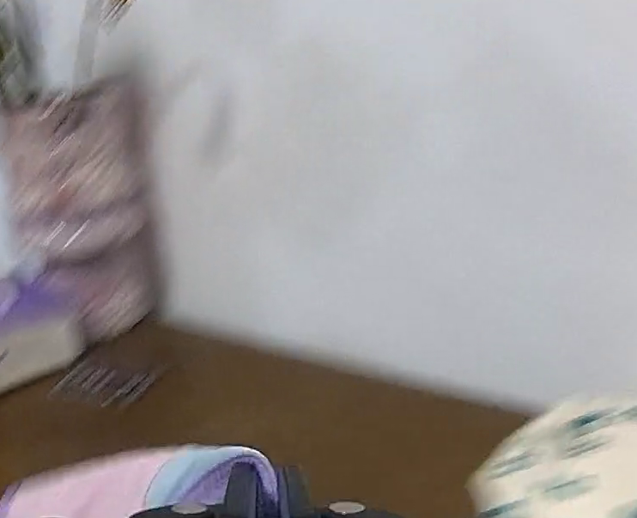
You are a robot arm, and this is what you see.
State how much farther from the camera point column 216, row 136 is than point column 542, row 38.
17.1 cm
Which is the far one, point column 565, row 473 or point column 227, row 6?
point column 227, row 6
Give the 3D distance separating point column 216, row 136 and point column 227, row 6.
11.8 cm
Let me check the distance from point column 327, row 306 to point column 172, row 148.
21.1 cm
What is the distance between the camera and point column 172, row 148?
59.7 cm
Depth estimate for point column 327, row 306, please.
56.0 cm
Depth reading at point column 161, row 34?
55.7 cm
